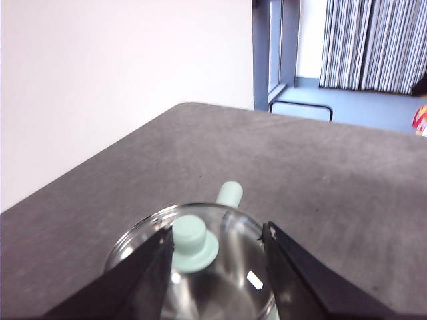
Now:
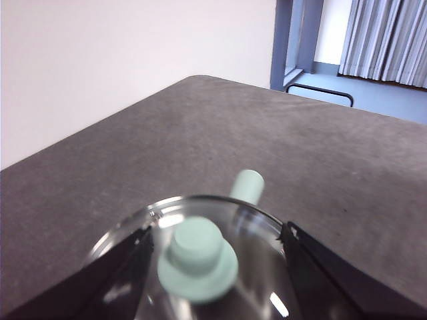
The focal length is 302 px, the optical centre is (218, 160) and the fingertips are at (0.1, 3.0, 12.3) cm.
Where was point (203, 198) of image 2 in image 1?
[194, 205]
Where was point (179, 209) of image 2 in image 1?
[176, 215]
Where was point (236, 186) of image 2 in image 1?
[220, 195]
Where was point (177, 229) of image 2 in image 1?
[174, 222]
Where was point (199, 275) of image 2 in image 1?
[191, 254]
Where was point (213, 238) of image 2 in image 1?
[199, 227]
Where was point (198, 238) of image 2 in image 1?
[188, 227]
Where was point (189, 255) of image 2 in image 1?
[182, 239]
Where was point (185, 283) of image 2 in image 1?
[181, 260]
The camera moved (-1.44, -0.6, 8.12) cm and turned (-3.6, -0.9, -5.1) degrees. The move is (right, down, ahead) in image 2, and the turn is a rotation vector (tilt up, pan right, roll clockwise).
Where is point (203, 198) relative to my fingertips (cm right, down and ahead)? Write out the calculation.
Same point in image 1: (194, 205)
Lens distortion: small
Corrected for the turn = (194, 205) rotated by (3.6, 0.9, 5.1) degrees = (196, 184)
Disparity in y = 184 − 198 = -14 px
Pixels from centre = 184 − 160 = 24 px
Depth = (focal length × move down − pixels from centre × move ahead) ÷ disparity = (302 × (-0.6) − 24 × 8.12) ÷ (-14) = (-181.2 − 194.88) ÷ (-14) = -376.08 ÷ (-14) = 26.9 cm
Right of the camera = (x − centre x) × depth ÷ focal length = (203 − 218) × 26.9 ÷ 302 = -1.3 cm
Down from the camera = (y − centre y) × depth ÷ focal length = (198 − 160) × 26.9 ÷ 302 = 3.4 cm
Offset = (right, down, depth) − fingertips = (-1.3, 3.4, 26.9) − (0.1, 3.0, 12.3) = (-1.4, 0.4, 14.6) cm
Is that point where the fingertips would close? no
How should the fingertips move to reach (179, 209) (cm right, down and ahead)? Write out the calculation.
Same point in image 1: (176, 215)
Lens distortion: small
Corrected for the turn = (176, 215) rotated by (3.6, 0.9, 5.1) degrees = (177, 192)
Disparity in y = 192 − 209 = -17 px
Pixels from centre = 192 − 160 = 32 px
Depth = (focal length × move down − pixels from centre × move ahead) ÷ disparity = (302 × (-0.6) − 32 × 8.12) ÷ (-17) = (-181.2 − 259.84) ÷ (-17) = -441.04 ÷ (-17) = 25.9 cm
Right of the camera = (x − centre x) × depth ÷ focal length = (179 − 218) × 25.9 ÷ 302 = -3.3 cm
Down from the camera = (y − centre y) × depth ÷ focal length = (209 − 160) × 25.9 ÷ 302 = 4.2 cm
Offset = (right, down, depth) − fingertips = (-3.3, 4.2, 25.9) − (0.1, 3.0, 12.3) = (-3.4, 1.2, 13.6) cm
Is that point where the fingertips would close? no
